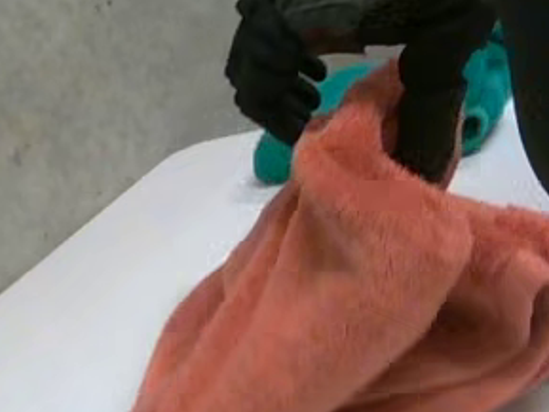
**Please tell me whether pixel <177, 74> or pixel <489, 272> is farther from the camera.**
pixel <177, 74>

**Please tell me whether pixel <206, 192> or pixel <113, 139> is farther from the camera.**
pixel <113, 139>

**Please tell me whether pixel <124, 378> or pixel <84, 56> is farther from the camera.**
pixel <84, 56>

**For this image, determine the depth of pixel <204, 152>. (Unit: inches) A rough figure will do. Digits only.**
35

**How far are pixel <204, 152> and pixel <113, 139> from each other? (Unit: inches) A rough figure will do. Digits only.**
4

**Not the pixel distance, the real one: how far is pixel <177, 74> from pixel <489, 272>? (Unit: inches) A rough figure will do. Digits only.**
30

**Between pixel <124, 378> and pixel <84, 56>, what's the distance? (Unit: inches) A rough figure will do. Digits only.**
19

